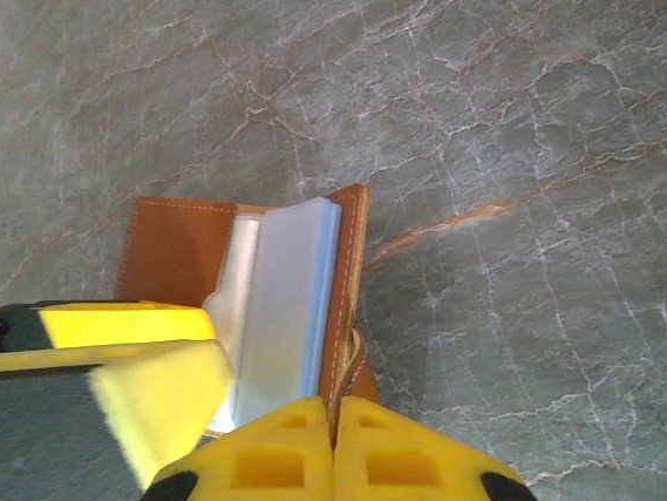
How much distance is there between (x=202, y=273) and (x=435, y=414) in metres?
0.12

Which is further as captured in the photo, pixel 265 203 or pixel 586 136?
pixel 265 203

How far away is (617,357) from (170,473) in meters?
0.12

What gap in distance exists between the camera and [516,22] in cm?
16.0

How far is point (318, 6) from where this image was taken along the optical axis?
0.21 m

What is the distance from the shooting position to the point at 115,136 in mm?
288

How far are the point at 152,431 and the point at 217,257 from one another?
0.337 ft

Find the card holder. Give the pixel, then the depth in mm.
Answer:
[175, 248], 218 mm

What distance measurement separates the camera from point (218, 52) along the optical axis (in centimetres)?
24.6

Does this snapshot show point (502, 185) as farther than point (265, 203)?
No

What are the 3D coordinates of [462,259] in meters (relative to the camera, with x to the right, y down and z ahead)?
(0.045, 0.003, 0.159)

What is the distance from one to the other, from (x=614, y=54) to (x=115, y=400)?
0.17m

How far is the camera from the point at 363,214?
0.13 m

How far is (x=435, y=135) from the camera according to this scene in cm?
17.1

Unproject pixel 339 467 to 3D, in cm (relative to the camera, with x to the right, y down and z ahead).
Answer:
(0.1, 3.1, 6.5)

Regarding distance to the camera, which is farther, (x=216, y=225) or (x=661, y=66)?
(x=216, y=225)

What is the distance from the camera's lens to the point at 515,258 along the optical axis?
14.9cm

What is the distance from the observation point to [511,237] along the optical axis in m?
0.15
